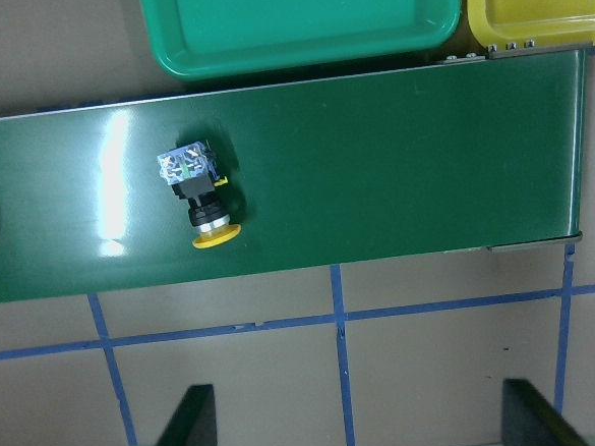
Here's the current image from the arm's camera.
* **side offset from the fingertips to the green tray located at [213, 28]:** 10 cm to the left
* **forward distance from the gripper tips along the gripper's pointing direction to the green tray located at [213, 28]:** 26 cm
